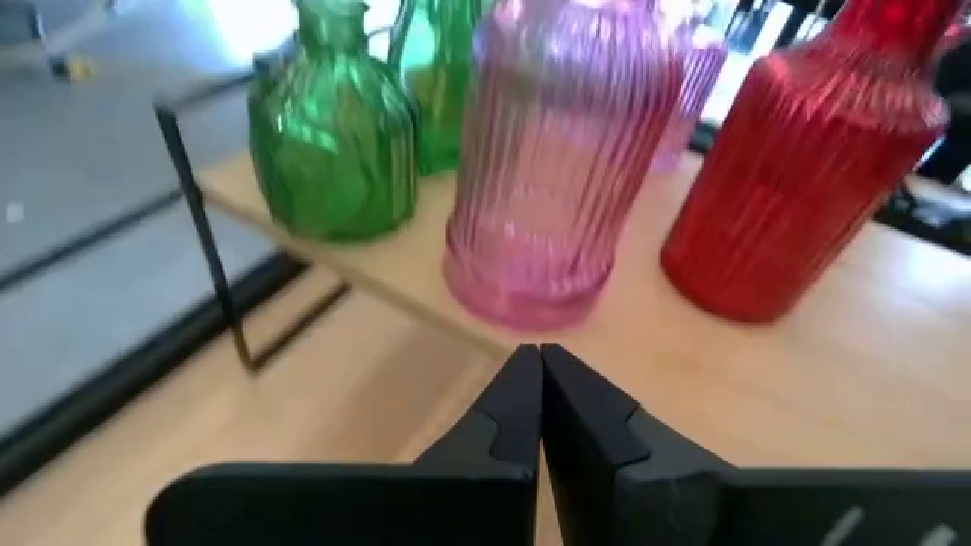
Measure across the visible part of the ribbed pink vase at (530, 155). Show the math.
True size ≈ 5.8 cm
Opposite edges: (464, 146), (645, 173)
Size in pixels = sqrt((645 - 464)^2 + (173 - 146)^2) = 183 px
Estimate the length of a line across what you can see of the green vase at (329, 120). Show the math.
True size ≈ 5.6 cm
Opposite edges: (251, 123), (412, 117)
Size in pixels = sqrt((412 - 251)^2 + (123 - 117)^2) = 161 px
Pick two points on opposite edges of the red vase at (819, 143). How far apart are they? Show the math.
True size ≈ 5.9 cm
Opposite edges: (746, 81), (884, 199)
Size in pixels = sqrt((884 - 746)^2 + (199 - 81)^2) = 182 px
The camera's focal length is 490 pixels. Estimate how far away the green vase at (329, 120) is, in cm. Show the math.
Depth = focal length * true size / size in pixels = 490 * 5.6 / 161 = 17.0 cm
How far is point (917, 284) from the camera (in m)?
0.23
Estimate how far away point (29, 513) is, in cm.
23.8
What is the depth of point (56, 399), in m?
0.26
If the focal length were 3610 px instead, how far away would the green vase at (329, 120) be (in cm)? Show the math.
Depth = focal length * true size / size in pixels = 3610 * 5.6 / 161 = 125.6 cm
